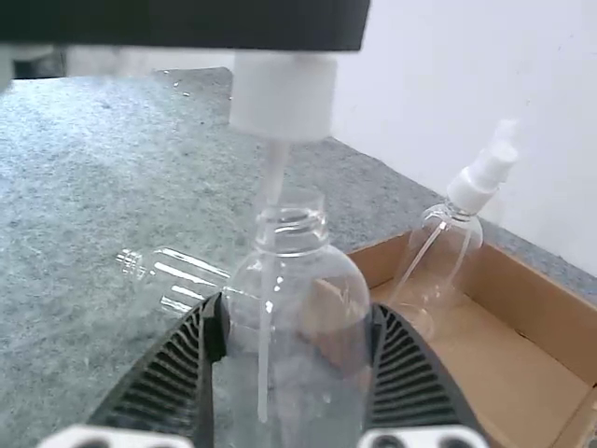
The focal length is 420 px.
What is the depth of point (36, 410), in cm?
21.3
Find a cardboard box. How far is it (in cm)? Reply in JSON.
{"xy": [517, 345], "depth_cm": 31.9}
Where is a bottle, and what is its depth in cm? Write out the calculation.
Position in the image: (295, 366)
Edges: (230, 319), (368, 319)
Size in pixels = 368 - 230 = 138 px
Physical size ~ 4.1 cm
Distance from the camera = focal length * physical size / size in pixels = 420 * 4.1 / 138 = 12.5 cm
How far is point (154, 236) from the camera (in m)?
0.34
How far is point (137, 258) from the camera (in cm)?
31.8
